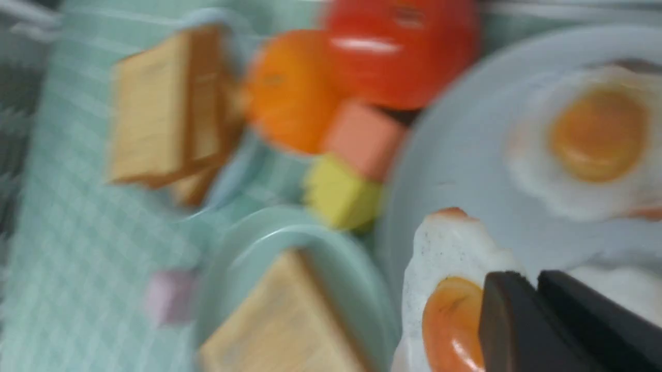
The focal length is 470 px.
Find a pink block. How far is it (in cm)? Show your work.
Pixel: (366, 136)
Edges: (332, 125), (395, 155)
Size in the image = √((395 − 332)² + (155 − 125)²) = 70 px
True size ≈ 4.2 cm
Distance from the camera = focal length × true size ÷ size in the image = 470 × 4.2 ÷ 70 = 28.2 cm
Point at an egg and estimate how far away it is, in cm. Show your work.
Pixel: (582, 153)
Edges: (583, 69), (583, 220)
Size in the image = 220 − 69 = 151 px
True size ≈ 7.0 cm
Distance from the camera = focal length × true size ÷ size in the image = 470 × 7.0 ÷ 151 = 21.8 cm
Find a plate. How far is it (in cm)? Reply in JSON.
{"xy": [449, 173], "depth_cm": 26.2}
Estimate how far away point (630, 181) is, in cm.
19.5
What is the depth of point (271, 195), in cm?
36.2
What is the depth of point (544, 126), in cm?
22.8
